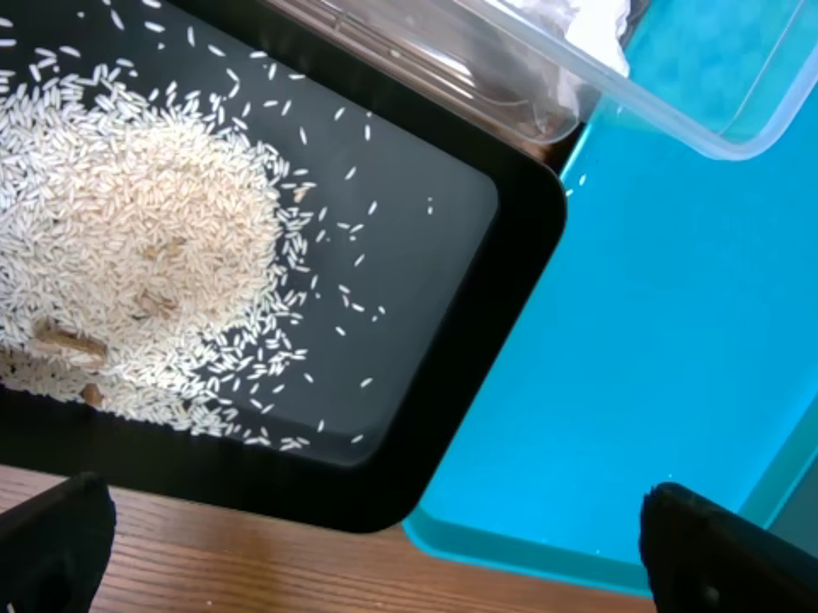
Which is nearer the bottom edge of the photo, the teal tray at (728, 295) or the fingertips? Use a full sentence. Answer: The fingertips are closer to the bottom edge than the teal tray at (728, 295).
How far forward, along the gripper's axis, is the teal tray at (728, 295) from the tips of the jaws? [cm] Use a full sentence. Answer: The along-axis distance from the fingertips to the teal tray at (728, 295) works out to 23.3 cm.
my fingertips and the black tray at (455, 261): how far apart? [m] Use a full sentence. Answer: The separation between the fingertips and the black tray at (455, 261) measures 0.190 m.
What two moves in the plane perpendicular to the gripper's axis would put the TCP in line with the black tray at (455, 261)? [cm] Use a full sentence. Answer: To line the gripper up with the black tray at (455, 261) in its own frame, it should move 3.7 cm right and 2.7 cm down.
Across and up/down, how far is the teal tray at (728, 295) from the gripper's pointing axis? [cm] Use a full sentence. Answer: To center the teal tray at (728, 295) on the tool axis, the gripper moves 21.2 cm right and 6.8 cm down.
